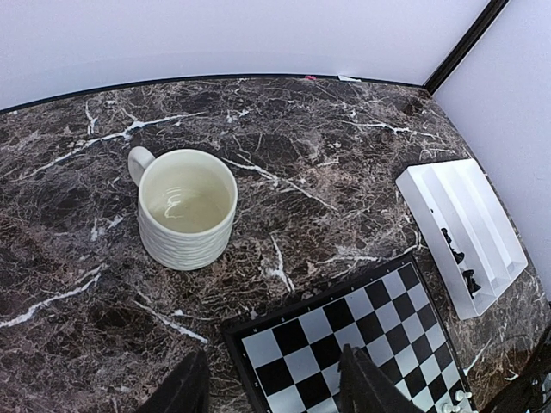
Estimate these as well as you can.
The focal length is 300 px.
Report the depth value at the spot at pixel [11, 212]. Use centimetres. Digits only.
26.3
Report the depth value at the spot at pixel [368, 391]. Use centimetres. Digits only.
6.7
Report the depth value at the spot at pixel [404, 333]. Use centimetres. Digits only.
31.9
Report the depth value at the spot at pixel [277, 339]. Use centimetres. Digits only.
27.8
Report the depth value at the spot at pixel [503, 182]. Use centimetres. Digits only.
62.2
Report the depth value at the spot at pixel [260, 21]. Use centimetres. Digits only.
42.2
